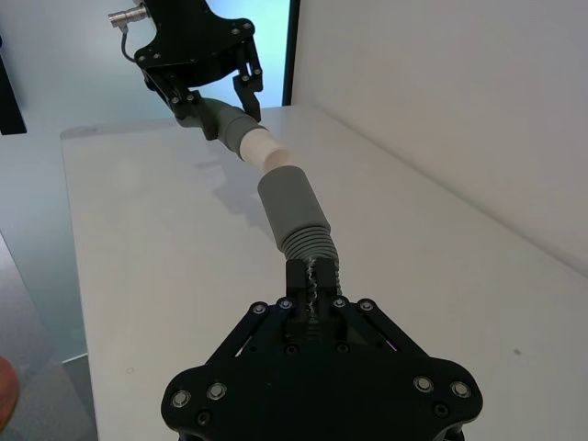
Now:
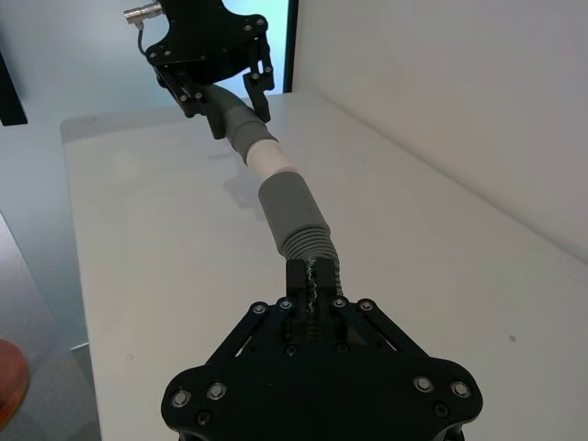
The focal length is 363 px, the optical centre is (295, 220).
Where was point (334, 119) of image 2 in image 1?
[333, 131]
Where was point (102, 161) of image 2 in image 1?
[102, 170]
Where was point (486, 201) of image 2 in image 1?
[484, 212]
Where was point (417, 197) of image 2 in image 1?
[416, 207]
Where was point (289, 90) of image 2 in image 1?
[288, 103]
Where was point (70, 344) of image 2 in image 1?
[61, 357]
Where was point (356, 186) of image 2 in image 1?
[355, 197]
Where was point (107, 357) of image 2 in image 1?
[105, 366]
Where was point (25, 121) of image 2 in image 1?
[24, 131]
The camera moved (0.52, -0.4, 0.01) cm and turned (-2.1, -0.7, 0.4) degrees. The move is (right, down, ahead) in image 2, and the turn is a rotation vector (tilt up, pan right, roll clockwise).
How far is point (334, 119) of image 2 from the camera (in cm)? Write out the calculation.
Same point in image 1: (333, 131)
Lens distortion: small
Corrected for the turn = (333, 131) rotated by (2.1, 0.7, -0.4) degrees = (337, 116)
Parallax in x = 337 - 334 = 3 px, too small to triangulate
Depth ~ 62.3 cm
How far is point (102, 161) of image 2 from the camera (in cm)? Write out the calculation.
Same point in image 1: (102, 170)
Lens distortion: small
Corrected for the turn = (102, 170) rotated by (2.1, 0.7, -0.4) degrees = (106, 158)
Parallax in x = 106 - 102 = 4 px, too small to triangulate
Depth ~ 49.4 cm
